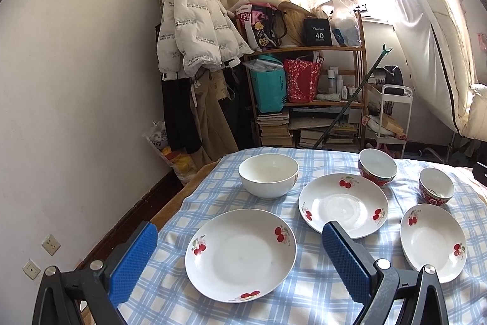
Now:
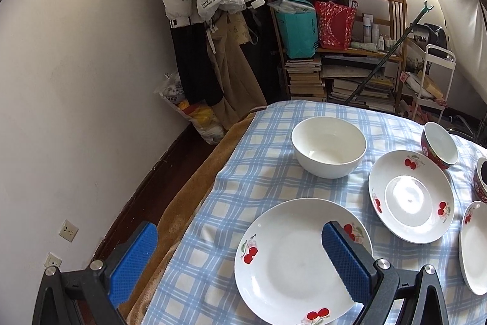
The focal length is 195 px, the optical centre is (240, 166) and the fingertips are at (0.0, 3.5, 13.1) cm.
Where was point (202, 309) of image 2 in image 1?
[159, 292]
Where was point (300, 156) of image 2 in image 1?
[244, 181]
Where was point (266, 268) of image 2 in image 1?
[212, 261]
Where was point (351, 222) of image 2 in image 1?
[280, 225]
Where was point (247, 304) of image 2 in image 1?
[194, 284]
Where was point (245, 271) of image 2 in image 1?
[195, 261]
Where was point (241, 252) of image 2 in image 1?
[192, 246]
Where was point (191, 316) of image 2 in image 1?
[148, 299]
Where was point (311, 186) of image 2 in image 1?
[253, 204]
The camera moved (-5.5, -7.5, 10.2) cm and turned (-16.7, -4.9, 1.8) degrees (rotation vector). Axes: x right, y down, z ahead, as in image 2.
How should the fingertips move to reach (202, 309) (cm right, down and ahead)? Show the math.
In image 1: (159, 292)
Lens distortion: large, but it has little effect on this depth
Corrected for the turn = (159, 292) rotated by (16.7, 4.9, -1.8) degrees = (189, 222)
Shift in y = 222 − 309 = -87 px
Pixels from centre = 222 − 166 = 56 px
Depth = (focal length × move down − pixels from centre × move ahead) ÷ shift = (195 × (-7.5) − 56 × 10.2) ÷ (-87) = (-1462.5 − 571.2) ÷ (-87) = -2033.7 ÷ (-87) = 23.4 cm
Right of the camera ≈ -5.7 cm
Down from the camera ≈ 21.6 cm
Offset = (right, down, depth) − fingertips = (-5.7, 21.6, 23.4) − (0.0, 3.5, 13.1) = (-5.7, 18.1, 10.3) cm
If I closed now, would that point be between the fingertips? no
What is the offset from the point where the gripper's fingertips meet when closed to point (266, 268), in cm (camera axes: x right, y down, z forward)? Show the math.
In image 1: (212, 261)
Lens distortion: large, but it has little effect on this depth
Corrected for the turn = (212, 261) rotated by (16.7, 4.9, -1.8) degrees = (233, 198)
Shift in y = 198 − 268 = -70 px
Pixels from centre = 198 − 166 = 32 px
Depth = (focal length × move down − pixels from centre × move ahead) ÷ shift = (195 × (-7.5) − 32 × 10.2) ÷ (-70) = (-1462.5 − 326.4) ÷ (-70) = -1788.9 ÷ (-70) = 25.6 cm
Right of the camera ≈ 3.9 cm
Down from the camera ≈ 14.9 cm
Offset = (right, down, depth) − fingertips = (3.9, 14.9, 25.6) − (0.0, 3.5, 13.1) = (3.9, 11.4, 12.5) cm
If I closed now, would that point be between the fingertips? no
